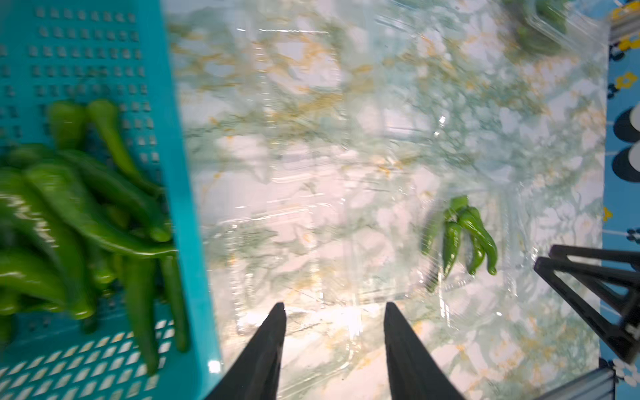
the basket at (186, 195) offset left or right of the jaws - 3.5 in left
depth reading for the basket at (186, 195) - 5.5 in
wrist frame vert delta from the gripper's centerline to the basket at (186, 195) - 0.9 in up
